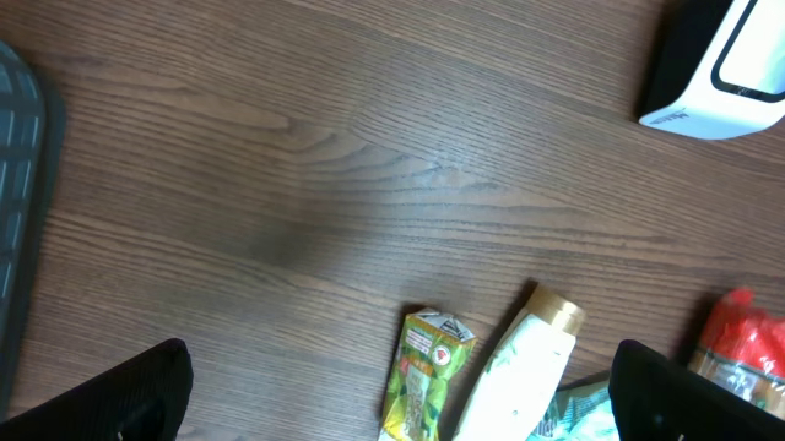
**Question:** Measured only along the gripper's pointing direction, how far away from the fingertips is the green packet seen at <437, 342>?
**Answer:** 0.167 m

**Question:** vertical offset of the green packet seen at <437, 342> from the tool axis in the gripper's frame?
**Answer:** 0.148 m down

